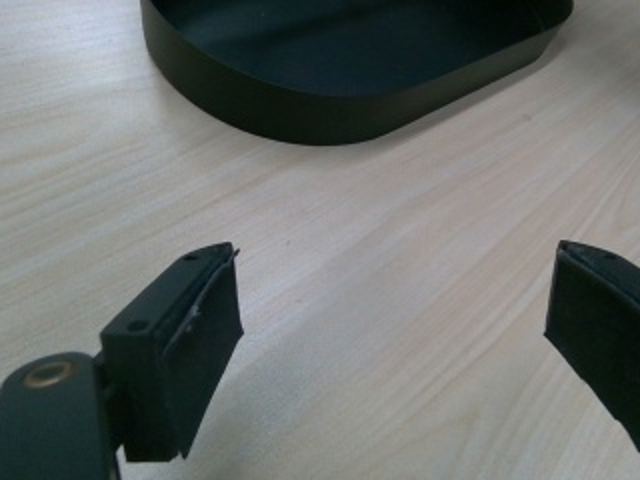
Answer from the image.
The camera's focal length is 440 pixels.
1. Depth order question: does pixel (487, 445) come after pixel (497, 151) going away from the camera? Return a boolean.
false
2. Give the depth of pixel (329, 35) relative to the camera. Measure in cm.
24.5 centimetres
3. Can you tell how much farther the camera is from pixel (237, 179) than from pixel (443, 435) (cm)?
3.7 centimetres
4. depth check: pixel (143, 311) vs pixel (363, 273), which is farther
pixel (363, 273)
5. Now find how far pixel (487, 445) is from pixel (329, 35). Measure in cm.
21.8 centimetres
